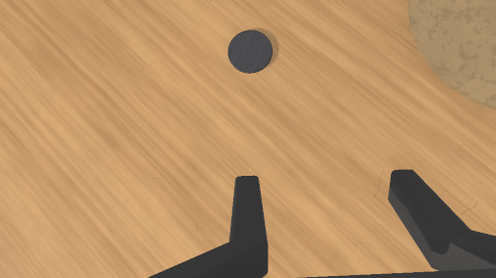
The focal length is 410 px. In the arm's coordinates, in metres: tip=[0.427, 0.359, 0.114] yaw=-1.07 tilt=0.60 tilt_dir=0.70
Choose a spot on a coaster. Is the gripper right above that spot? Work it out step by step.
Coaster: at (491, 13)
Spot straight below the gripper: (311, 189)
Offset right in the image ≈ 0.093 m
Offset up in the image ≈ 0.081 m
Image right, in the arm's axes = (cos(yaw), sin(yaw)) = (cos(-1.07), sin(-1.07)) = (0.480, -0.877)
Image up, in the arm's axes = (-sin(yaw), cos(yaw)) = (0.877, 0.480)
Move = offset right · image right + offset up · image up = 0.093 · (0.480, -0.877) + 0.081 · (0.877, 0.480) = (0.116, -0.043) m
Goal = tip + move = (0.427, 0.359) + (0.116, -0.043) = (0.543, 0.316) m
Distance to move = √(0.116² + (-0.043)²) = 0.124 m
Lined up (within 0.02 m)? 0.124 ≥ 0.02, so no
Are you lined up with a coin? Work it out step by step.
Coin: at (250, 51)
Spot straight below the gripper: (311, 189)
Offset right in the image ≈ -0.026 m
Offset up in the image ≈ 0.072 m
Image right, in the arm's axes = (cos(yaw), sin(yaw)) = (cos(-1.07), sin(-1.07)) = (0.480, -0.877)
Image up, in the arm's axes = (-sin(yaw), cos(yaw)) = (0.877, 0.480)
Move = offset right · image right + offset up · image up = -0.026 · (0.480, -0.877) + 0.072 · (0.877, 0.480) = (0.051, 0.057) m
Goal = tip + move = (0.427, 0.359) + (0.051, 0.057) = (0.478, 0.416) m
Distance to move = √(0.051² + 0.057²) = 0.076 m
Lined up (within 0.02 m)? 0.076 ≥ 0.02, so no
